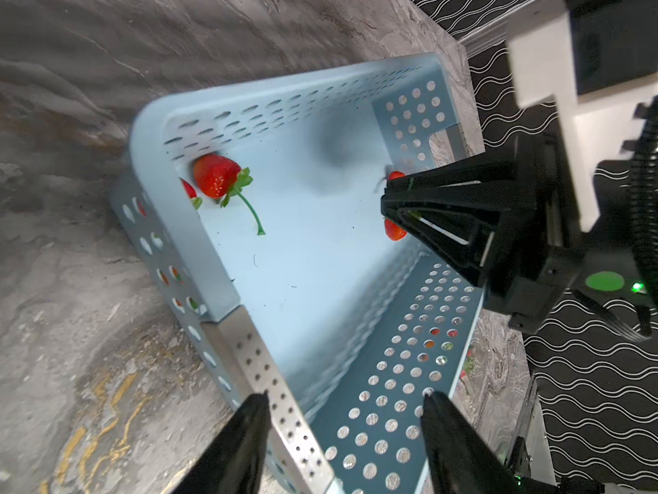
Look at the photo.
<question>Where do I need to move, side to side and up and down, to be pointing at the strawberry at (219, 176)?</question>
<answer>7.6 centimeters left and 3.6 centimeters up should do it.</answer>
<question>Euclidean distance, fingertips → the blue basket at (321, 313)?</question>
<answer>roughly 15.2 centimeters</answer>
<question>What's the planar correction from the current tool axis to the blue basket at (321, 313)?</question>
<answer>In the tool frame, pointing the fingers straight at the blue basket at (321, 313) calls for a shift of 2.3 centimeters left and 7.3 centimeters down.</answer>
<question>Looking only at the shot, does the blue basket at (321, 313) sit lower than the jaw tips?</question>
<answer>No.</answer>
